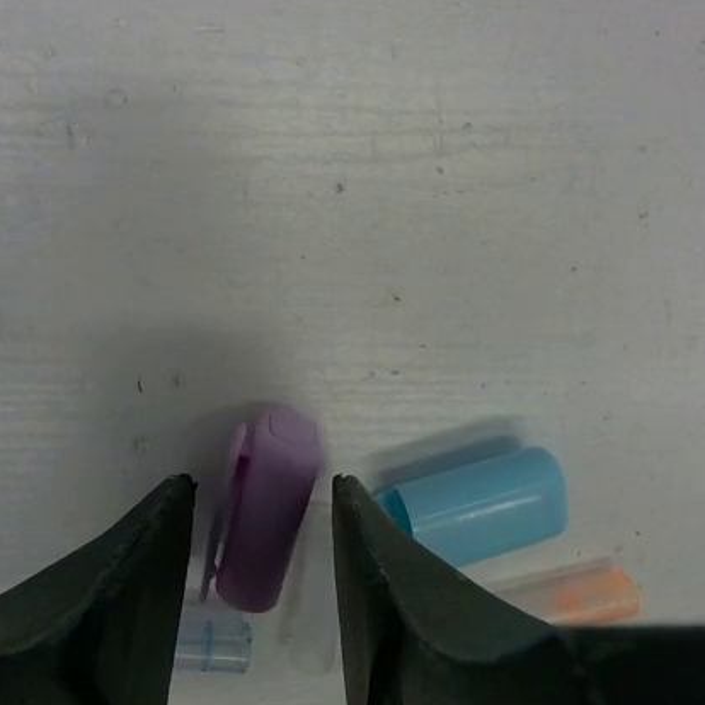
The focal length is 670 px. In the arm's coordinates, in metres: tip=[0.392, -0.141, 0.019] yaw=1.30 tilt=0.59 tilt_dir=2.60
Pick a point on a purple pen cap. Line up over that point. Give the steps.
Purple pen cap: at (275, 469)
Spot straight below the gripper: (270, 482)
Error right in the image ≈ 0.000 m
Error up in the image ≈ 0.008 m
Image right, in the arm's axes = (cos(yaw), sin(yaw)) = (cos(1.30), sin(1.30)) = (0.267, 0.964)
Image up, in the arm's axes = (-sin(yaw), cos(yaw)) = (-0.964, 0.267)
Move = error right × image right + error up × image up = 0.000 × (0.267, 0.964) + 0.008 × (-0.964, 0.267) = (-0.008, 0.002) m
Target = tip + move = (0.392, -0.141) + (-0.008, 0.002) = (0.384, -0.139) m
Length of the move = √((-0.008)² + 0.002²) = 0.008 m
Lined up before moving (within 0.02 m)? 0.008 < 0.02, so yes
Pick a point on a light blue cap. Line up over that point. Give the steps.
Light blue cap: at (475, 511)
Spot straight below the gripper: (270, 482)
Error right in the image ≈ 0.047 m
Error up in the image ≈ -0.009 m
Image right, in the arm's axes = (cos(yaw), sin(yaw)) = (cos(1.30), sin(1.30)) = (0.267, 0.964)
Image up, in the arm's axes = (-sin(yaw), cos(yaw)) = (-0.964, 0.267)
Move = error right × image right + error up × image up = 0.047 × (0.267, 0.964) + (-0.009) × (-0.964, 0.267) = (0.021, 0.043) m
Target = tip + move = (0.392, -0.141) + (0.021, 0.043) = (0.413, -0.098) m
Length of the move = √(0.021² + 0.043²) = 0.048 m
Lined up before moving (within 0.02 m)? 0.048 ≥ 0.02, so no
